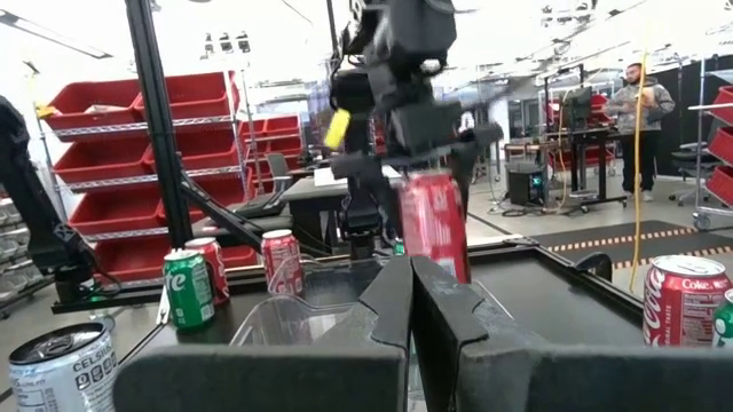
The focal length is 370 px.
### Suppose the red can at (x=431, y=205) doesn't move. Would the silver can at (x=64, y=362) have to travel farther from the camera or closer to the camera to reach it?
farther

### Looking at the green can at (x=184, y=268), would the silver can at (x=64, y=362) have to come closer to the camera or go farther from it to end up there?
farther

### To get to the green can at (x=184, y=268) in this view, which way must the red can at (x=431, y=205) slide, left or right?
left

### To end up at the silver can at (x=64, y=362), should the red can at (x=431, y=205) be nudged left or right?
left

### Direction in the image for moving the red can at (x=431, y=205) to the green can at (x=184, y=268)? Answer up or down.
down

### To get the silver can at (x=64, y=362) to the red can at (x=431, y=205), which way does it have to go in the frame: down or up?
up

